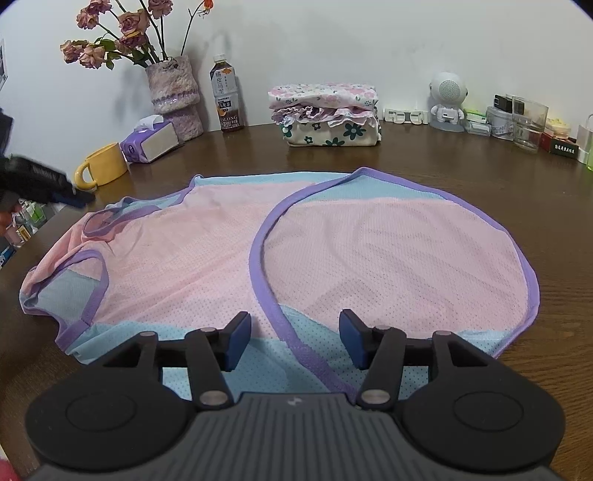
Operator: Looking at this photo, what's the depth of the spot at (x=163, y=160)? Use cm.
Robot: Around 55.4cm
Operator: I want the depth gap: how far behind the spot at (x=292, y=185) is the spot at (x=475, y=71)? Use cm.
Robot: Around 10.7cm
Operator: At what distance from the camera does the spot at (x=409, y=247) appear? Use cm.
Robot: Around 21.6cm
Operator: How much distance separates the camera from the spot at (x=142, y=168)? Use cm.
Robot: Around 54.7cm
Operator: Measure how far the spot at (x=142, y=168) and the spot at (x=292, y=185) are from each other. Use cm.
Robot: Around 42.5cm
